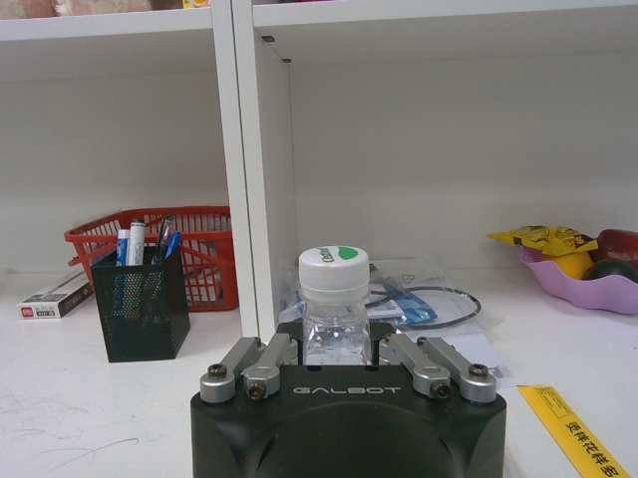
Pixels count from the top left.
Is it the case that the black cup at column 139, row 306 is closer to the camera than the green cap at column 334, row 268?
no
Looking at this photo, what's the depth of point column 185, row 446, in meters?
I'd estimate 0.301 meters.
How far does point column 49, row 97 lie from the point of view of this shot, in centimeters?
Close to 62.0 centimeters.
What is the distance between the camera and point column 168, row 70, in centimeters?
56.9 centimeters, roughly.
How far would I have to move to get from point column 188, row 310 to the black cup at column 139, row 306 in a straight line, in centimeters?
Somewhere around 12.6 centimeters.
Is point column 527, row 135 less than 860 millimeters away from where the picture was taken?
yes
